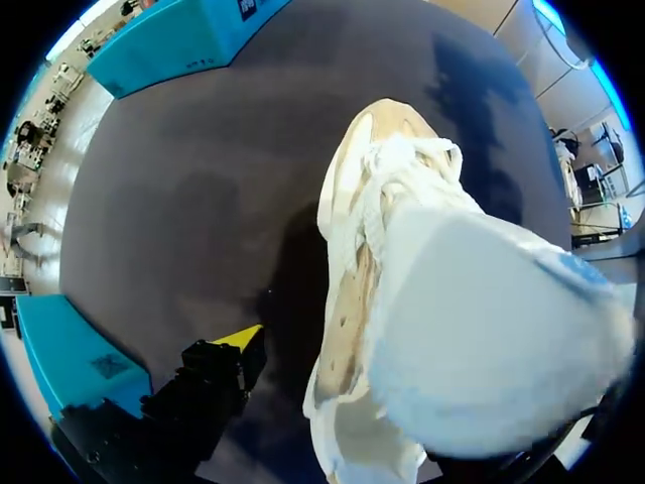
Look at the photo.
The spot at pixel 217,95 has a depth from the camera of 19 centimeters.
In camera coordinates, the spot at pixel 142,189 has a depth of 18 centimeters.
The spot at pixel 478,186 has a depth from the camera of 18 centimeters.
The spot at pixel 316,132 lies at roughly 18 centimeters from the camera.
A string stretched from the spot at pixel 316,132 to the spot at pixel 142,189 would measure 21 centimeters.
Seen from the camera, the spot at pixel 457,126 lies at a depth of 19 centimeters.
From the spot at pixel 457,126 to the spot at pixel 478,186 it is 8 centimeters.
